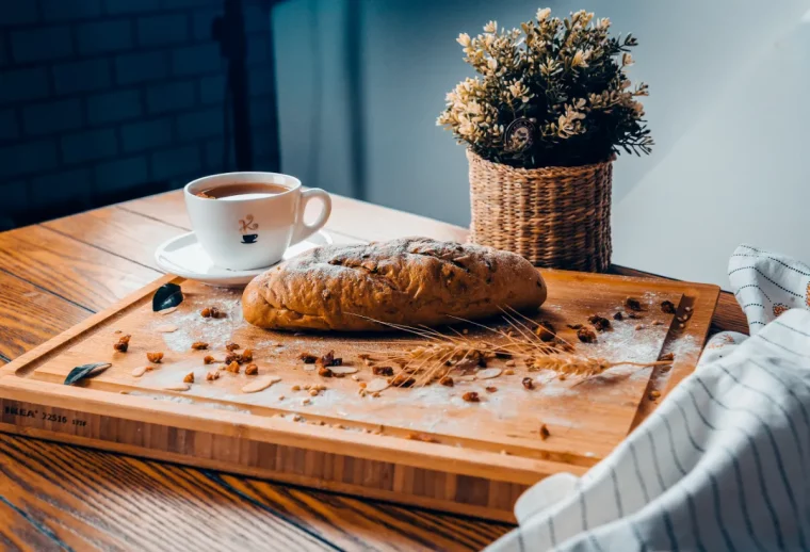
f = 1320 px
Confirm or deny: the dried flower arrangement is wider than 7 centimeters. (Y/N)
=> Y
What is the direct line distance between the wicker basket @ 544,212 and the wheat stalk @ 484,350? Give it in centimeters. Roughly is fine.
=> approximately 19 centimeters
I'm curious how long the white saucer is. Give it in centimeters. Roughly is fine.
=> approximately 14 centimeters
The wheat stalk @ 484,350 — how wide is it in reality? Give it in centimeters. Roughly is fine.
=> approximately 4 centimeters
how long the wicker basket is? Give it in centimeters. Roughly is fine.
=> approximately 12 centimeters
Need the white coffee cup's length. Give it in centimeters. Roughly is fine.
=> approximately 11 centimeters
